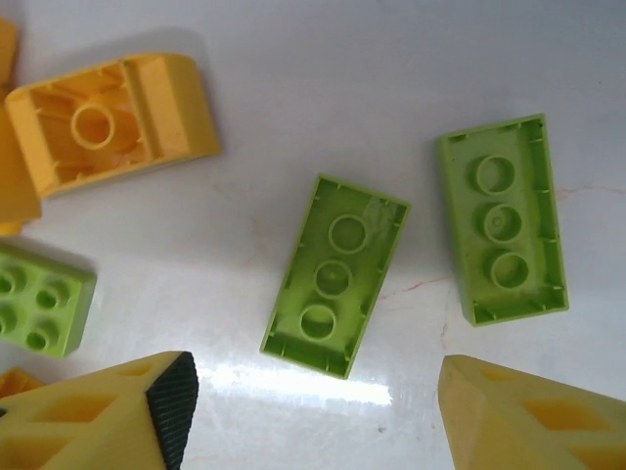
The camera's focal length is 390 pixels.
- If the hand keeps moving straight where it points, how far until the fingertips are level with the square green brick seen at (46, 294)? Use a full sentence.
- The forward distance from the fingertips along the gripper's axis to the square green brick seen at (46, 294) is 41 millimetres.
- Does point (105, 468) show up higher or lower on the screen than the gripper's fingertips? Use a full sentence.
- In the image, point (105, 468) appears lower than the gripper's fingertips.
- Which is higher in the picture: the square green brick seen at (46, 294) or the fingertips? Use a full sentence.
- The square green brick seen at (46, 294) is higher in the picture.
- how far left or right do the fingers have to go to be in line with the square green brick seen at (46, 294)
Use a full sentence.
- The lateral shift required before the jaws line up with the square green brick seen at (46, 294) is 96 millimetres to the left.
